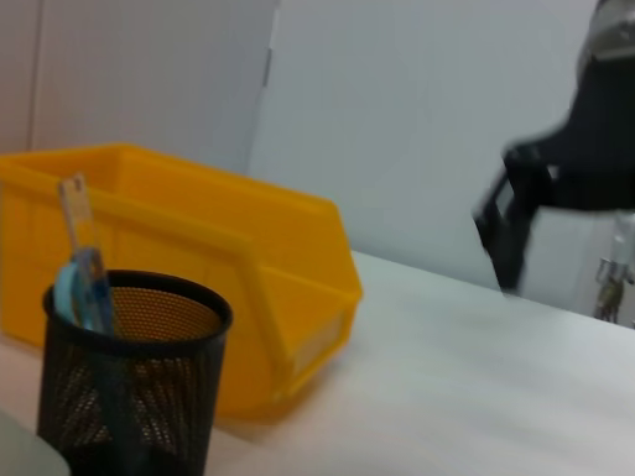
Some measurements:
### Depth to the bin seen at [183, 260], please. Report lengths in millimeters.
433 millimeters

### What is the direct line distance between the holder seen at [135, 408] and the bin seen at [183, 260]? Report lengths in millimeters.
132 millimeters

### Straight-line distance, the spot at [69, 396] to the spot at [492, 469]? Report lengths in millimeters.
268 millimeters

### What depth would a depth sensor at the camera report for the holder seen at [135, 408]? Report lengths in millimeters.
314 millimeters

